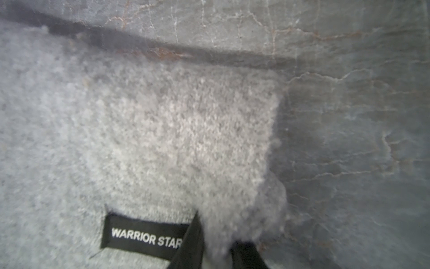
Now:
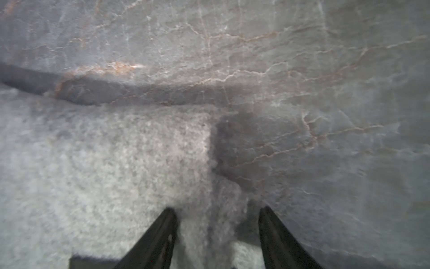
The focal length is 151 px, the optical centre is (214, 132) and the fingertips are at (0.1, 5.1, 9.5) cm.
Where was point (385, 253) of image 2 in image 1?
out of view
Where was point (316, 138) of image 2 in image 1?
[398, 162]
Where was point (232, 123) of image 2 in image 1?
[293, 132]
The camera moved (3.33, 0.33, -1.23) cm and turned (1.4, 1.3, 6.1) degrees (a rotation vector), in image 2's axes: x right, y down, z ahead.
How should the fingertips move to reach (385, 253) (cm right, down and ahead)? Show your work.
Same point in image 1: out of view, so can't triangulate
Estimated depth ≈ 8.6 cm
Right of the camera ≈ 9.8 cm
Down from the camera ≈ 6.5 cm
From the fingertips = (right, down, depth) - fingertips = (9.8, 6.5, 8.6) - (0.1, 5.1, 9.5) = (9.7, 1.4, -0.9) cm
Would the fingertips close on that exact spot? no
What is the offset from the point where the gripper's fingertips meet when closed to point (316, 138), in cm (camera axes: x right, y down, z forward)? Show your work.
Same point in image 1: (398, 162)
Lens distortion: small
Corrected for the turn = (398, 162) rotated by (-1.4, -1.3, -6.1) degrees = (393, 146)
Disparity in x = 393 - 316 = 77 px
Pixels from centre = 393 - 214 = 179 px
Depth = (focal length · move right - pixels from centre · move ahead) / disparity = (151 · 3.33 - 179 · (-1.23)) / 77 = (502.83 - (-220.17)) / 77 = 723 / 77 = 9.4 cm
Right of the camera = (x - centre x) · depth / focal length = (316 - 214) · 9.4 / 151 = 6.3 cm
Down from the camera = (y - centre y) · depth / focal length = (138 - 132) · 9.4 / 151 = 0.4 cm
From the fingertips = (right, down, depth) - fingertips = (6.3, 0.4, 9.4) - (0.1, 5.1, 9.5) = (6.2, -4.7, -0.1) cm
Would the fingertips close on that exact spot? no
